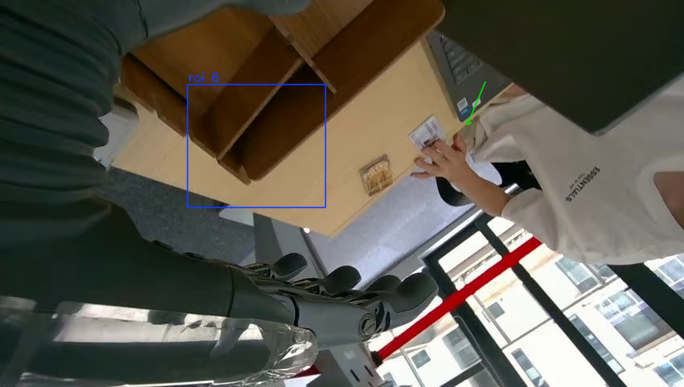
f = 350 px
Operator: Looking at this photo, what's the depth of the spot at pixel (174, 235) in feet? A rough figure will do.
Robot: 5 feet
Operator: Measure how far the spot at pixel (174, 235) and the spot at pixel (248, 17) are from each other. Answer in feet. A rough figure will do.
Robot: 5 feet
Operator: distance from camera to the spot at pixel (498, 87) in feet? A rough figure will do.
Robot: 2 feet
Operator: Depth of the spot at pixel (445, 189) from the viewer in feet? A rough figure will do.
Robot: 4 feet
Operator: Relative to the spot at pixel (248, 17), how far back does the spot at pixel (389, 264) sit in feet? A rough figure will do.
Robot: 11 feet
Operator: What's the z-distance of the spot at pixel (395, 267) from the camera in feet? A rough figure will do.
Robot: 12 feet
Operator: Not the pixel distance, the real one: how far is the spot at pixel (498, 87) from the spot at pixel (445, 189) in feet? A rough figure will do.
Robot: 2 feet
